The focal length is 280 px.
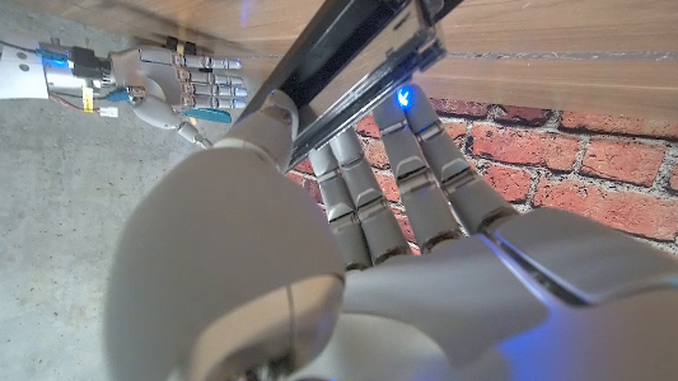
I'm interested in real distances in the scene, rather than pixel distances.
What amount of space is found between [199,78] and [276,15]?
227 mm

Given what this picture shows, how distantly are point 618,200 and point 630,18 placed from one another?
0.361m

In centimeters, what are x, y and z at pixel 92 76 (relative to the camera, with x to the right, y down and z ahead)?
(-32.0, -13.6, 37.3)

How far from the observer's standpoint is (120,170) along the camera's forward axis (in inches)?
32.42

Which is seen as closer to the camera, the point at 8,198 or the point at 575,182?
the point at 575,182

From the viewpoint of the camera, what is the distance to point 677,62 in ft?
0.784

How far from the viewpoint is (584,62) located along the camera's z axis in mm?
278

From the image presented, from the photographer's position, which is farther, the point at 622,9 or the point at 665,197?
the point at 665,197

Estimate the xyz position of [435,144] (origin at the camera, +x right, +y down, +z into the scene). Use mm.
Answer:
(43, -19, 125)

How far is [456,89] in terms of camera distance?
0.508 metres

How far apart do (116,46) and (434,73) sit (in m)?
0.814

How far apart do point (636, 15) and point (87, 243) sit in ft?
3.721

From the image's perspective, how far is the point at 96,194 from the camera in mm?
797

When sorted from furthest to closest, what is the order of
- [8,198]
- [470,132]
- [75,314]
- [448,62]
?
[75,314]
[8,198]
[470,132]
[448,62]

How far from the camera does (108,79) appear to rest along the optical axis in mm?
398

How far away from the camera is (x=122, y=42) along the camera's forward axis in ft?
2.478

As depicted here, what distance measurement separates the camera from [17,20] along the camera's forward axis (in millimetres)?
625

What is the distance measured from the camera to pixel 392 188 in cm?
69.3

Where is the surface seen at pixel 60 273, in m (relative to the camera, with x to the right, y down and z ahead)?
(-0.763, 0.210, 0.786)

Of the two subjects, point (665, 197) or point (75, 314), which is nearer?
point (665, 197)

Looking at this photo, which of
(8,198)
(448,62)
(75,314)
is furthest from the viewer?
(75,314)

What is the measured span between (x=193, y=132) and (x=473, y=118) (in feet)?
1.726
